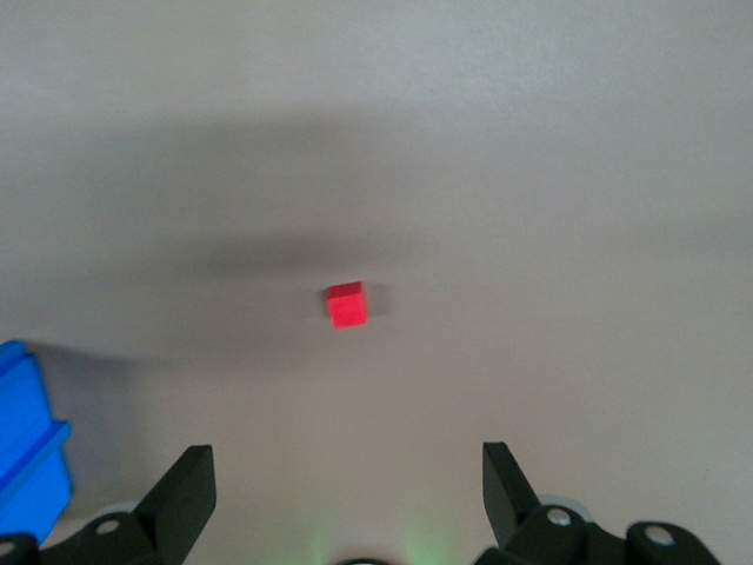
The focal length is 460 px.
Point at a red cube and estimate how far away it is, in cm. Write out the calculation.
Location: (346, 299)
Edge pixels: (343, 285), (351, 327)
Span in pixels = √((351 - 343)² + (327 - 285)²) = 43 px
True span ≈ 4.5 cm
Depth = focal length · true span / span in pixels = 460 · 4.5 / 43 = 48.1 cm
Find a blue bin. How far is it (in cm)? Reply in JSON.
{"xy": [35, 479], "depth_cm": 52.6}
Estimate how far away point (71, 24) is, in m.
0.402
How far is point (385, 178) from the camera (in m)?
0.453
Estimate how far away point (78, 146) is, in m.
0.443
